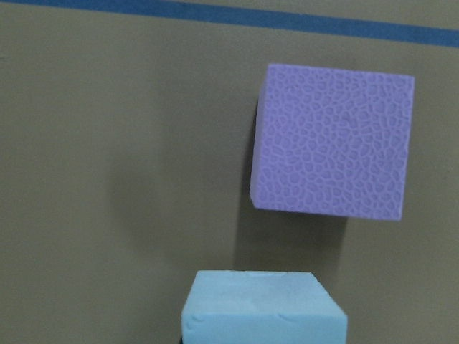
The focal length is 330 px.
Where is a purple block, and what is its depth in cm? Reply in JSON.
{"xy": [333, 140], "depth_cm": 13.5}
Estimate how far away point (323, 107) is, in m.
0.135
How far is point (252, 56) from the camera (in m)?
0.195
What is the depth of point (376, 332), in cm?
20.0
